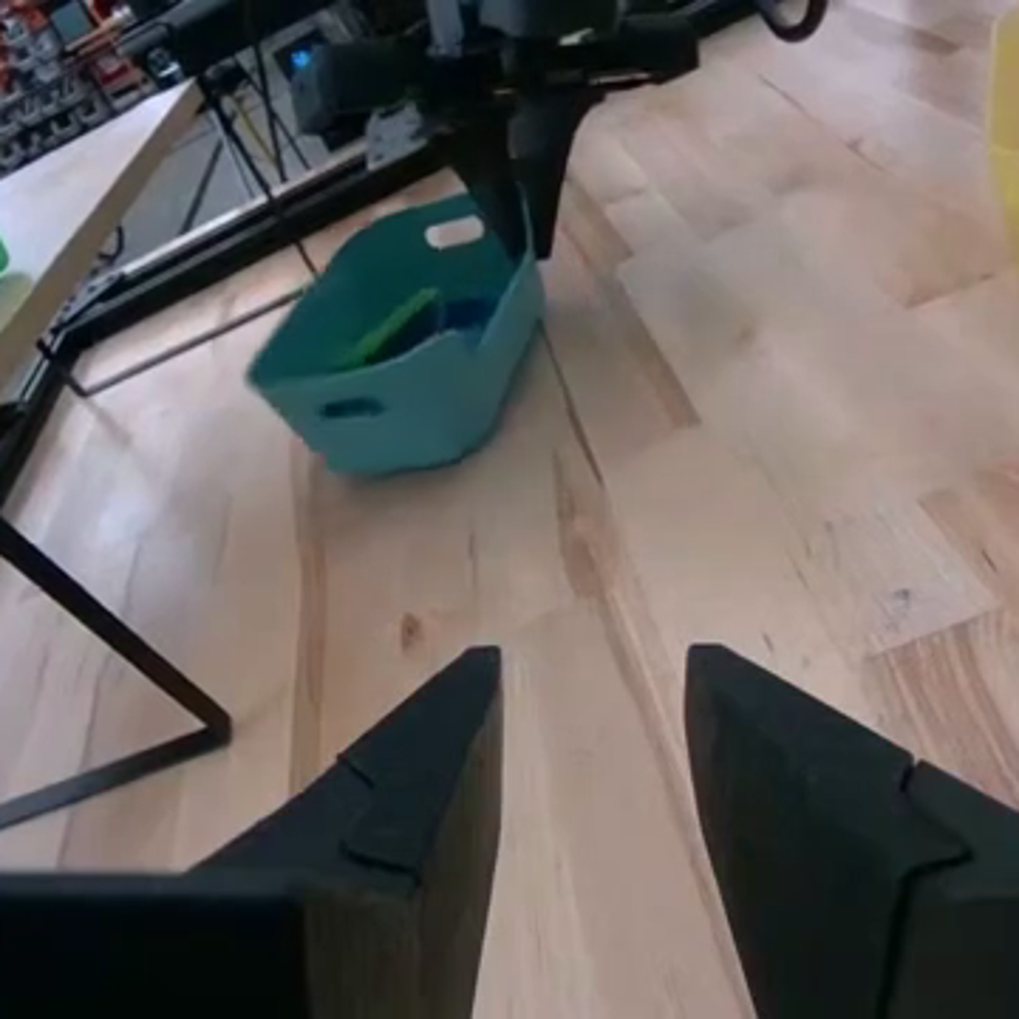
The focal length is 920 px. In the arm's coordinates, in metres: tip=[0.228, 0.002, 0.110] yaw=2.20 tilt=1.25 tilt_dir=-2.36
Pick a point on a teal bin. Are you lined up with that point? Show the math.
Teal bin: at (397, 414)
Where the gripper would land if lowered straight down: below the picture
Error right in the picture ≈ -0.104 m
Error up in the picture ≈ 0.240 m
Picture right, in the arm's axes = (cos(yaw), sin(yaw)) = (cos(2.20), sin(2.20)) = (-0.589, 0.808)
Picture up, in the arm's axes = (-sin(yaw), cos(yaw)) = (-0.808, -0.589)
Move = error right × picture right + error up × picture up = -0.104 × (-0.589, 0.808) + 0.240 × (-0.808, -0.589) = (-0.133, -0.225) m
Goal = tip + move = (0.228, 0.002) + (-0.133, -0.225) = (0.095, -0.223) m
Length of the move = √((-0.133)² + (-0.225)²) = 0.261 m
Lined up (within 0.02 m)? 0.261 ≥ 0.02, so no
